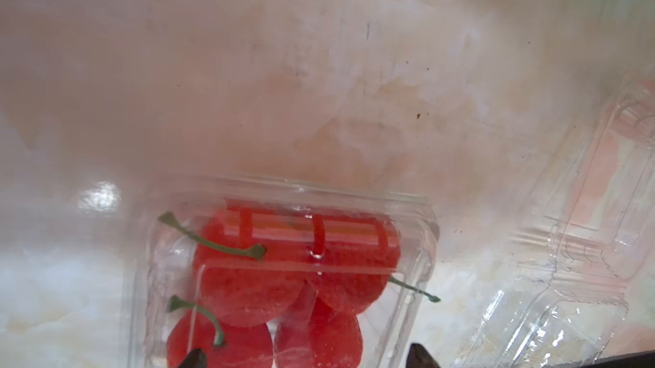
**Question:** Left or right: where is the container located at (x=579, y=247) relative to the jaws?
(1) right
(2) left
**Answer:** 1

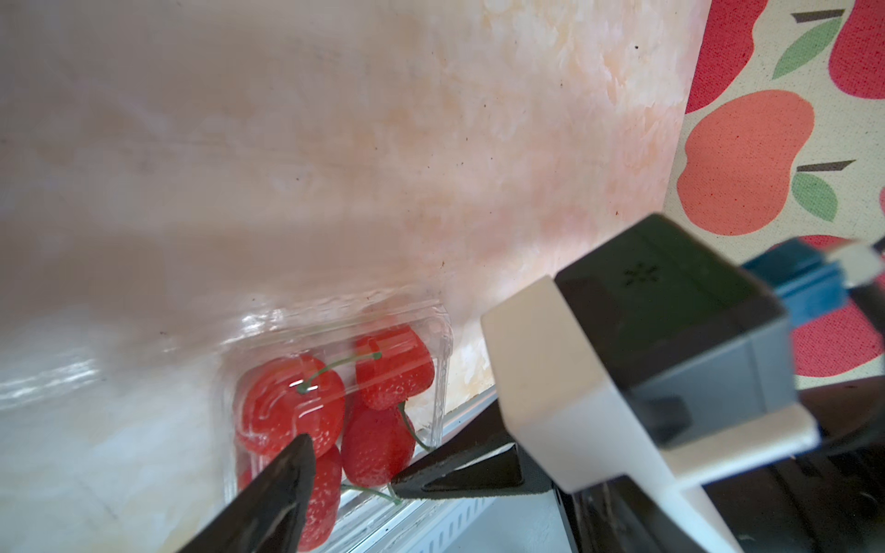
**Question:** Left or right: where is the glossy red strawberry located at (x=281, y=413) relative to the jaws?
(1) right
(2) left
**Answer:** 2

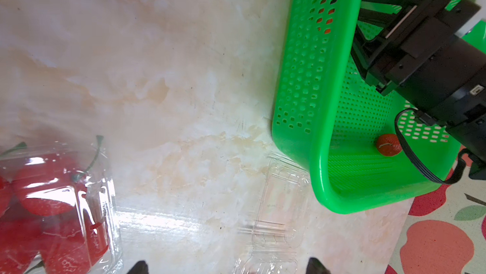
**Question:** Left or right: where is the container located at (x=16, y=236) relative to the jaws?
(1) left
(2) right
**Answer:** 1

